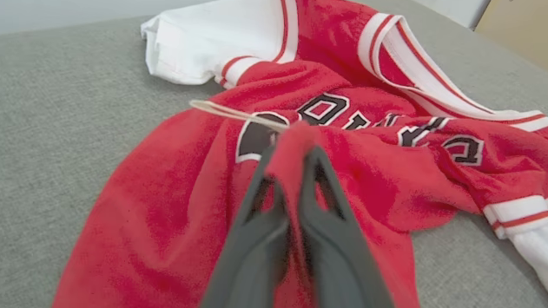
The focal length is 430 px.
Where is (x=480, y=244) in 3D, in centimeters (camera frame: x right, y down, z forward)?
(11.1, 4.8, 23.7)

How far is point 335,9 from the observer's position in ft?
0.94

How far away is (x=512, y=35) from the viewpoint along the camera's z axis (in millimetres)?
1228

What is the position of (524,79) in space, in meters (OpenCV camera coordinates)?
(0.271, -0.080, 0.451)

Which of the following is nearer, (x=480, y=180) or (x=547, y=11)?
(x=480, y=180)

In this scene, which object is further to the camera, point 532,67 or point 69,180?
point 532,67

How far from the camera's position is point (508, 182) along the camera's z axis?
9.56 inches

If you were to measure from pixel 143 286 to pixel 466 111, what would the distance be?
24.0 centimetres

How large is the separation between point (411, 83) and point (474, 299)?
0.471ft

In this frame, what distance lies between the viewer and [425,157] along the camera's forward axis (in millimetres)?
224

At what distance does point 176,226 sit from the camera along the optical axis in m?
0.17

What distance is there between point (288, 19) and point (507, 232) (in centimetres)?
19.8

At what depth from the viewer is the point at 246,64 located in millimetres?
255

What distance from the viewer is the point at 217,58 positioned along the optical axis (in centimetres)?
26.6

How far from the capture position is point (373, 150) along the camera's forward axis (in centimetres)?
20.6

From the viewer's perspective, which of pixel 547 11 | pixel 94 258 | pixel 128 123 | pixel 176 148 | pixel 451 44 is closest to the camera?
pixel 94 258

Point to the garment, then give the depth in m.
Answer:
(353,140), 0.208 m

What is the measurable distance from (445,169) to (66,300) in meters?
0.19
